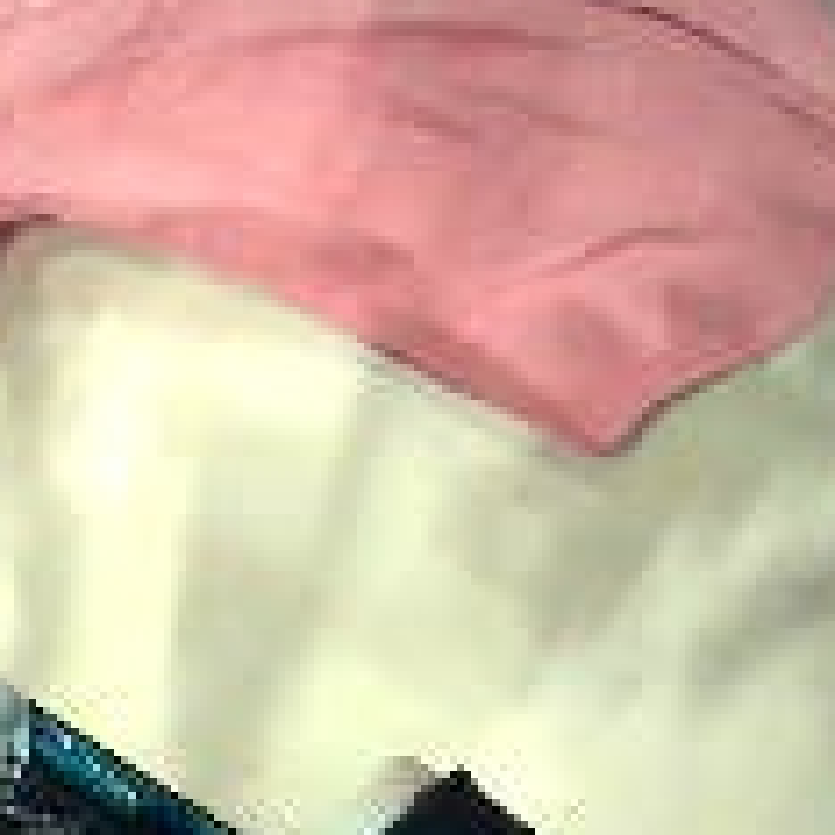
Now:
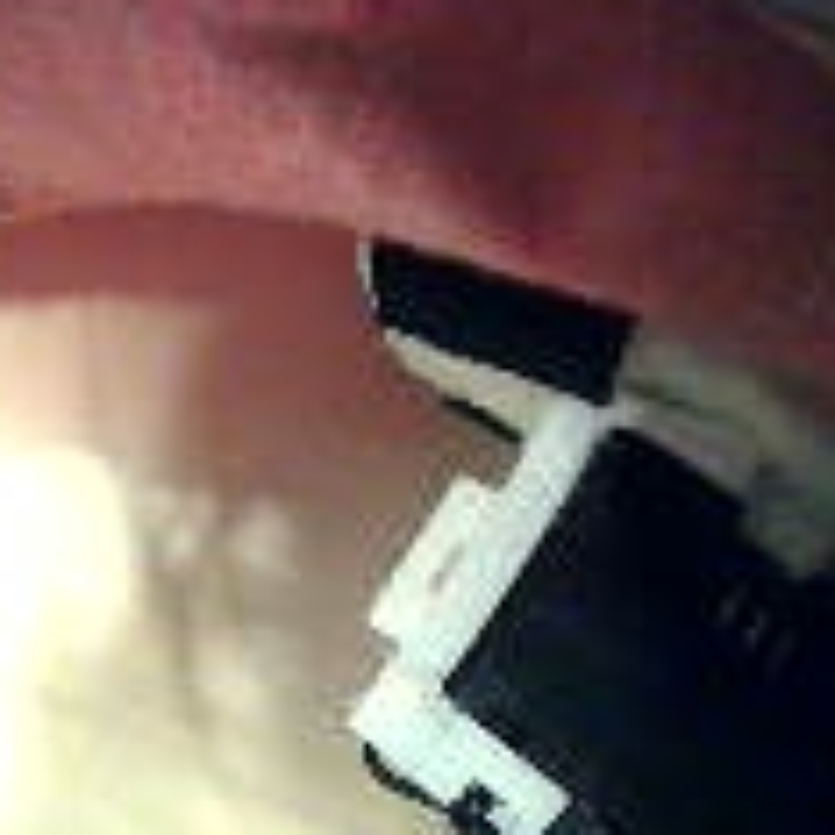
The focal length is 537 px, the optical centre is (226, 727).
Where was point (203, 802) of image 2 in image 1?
[416, 398]
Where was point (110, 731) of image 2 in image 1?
[373, 369]
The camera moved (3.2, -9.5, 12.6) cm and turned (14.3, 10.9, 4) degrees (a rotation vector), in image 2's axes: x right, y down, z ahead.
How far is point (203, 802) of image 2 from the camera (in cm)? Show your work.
Match in image 1: (416, 398)
Lens distortion: too large to triangulate
Depth: about 9.3 cm
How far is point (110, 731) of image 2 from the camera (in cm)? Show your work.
Match in image 1: (373, 369)
Lens distortion: too large to triangulate
Depth: about 9.6 cm
